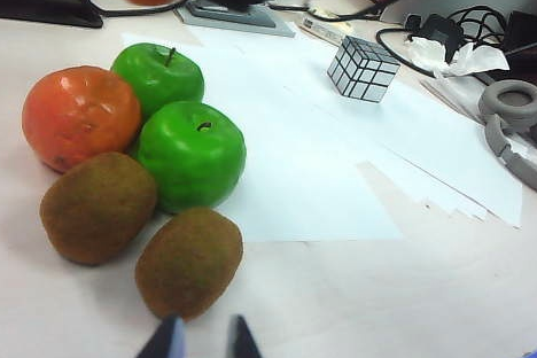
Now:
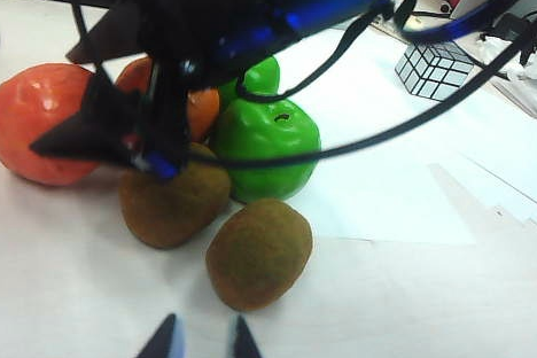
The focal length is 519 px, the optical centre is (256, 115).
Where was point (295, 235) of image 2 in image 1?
[223, 243]
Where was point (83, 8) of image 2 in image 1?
[4, 21]
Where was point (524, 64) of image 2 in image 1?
[449, 62]
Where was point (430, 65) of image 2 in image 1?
[359, 67]
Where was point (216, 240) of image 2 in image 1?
[144, 253]
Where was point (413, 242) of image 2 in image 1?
[346, 240]
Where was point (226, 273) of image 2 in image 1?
[155, 286]
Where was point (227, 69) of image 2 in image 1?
moved
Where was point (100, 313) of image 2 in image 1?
[23, 338]
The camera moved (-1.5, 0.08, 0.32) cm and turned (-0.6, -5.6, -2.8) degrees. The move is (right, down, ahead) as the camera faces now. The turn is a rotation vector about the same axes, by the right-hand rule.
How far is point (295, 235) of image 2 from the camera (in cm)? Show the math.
Match in image 1: (223, 243)
Lens distortion: small
Without the rotation = (223, 243) rotated by (0.6, 5.6, 2.8) degrees = (268, 236)
Shift in x = 268 − 295 = -27 px
Pixels from centre = 268 − 256 = 12 px
Depth = (focal length × move right − pixels from centre × move ahead) ÷ shift = (519 × (-1.5) − 12 × 0.32) ÷ (-27) = (-778.5 − 3.84) ÷ (-27) = -782.34 ÷ (-27) = 29.0 cm
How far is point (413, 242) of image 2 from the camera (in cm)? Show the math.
Match in image 1: (346, 240)
Lens distortion: small
Without the rotation = (346, 240) rotated by (0.6, 5.6, 2.8) degrees = (393, 242)
Shift in x = 393 − 413 = -20 px
Pixels from centre = 393 − 256 = 137 px
Depth = (focal length × move right − pixels from centre × move ahead) ÷ shift = (519 × (-1.5) − 137 × 0.32) ÷ (-20) = (-778.5 − 43.84) ÷ (-20) = -822.34 ÷ (-20) = 41.1 cm
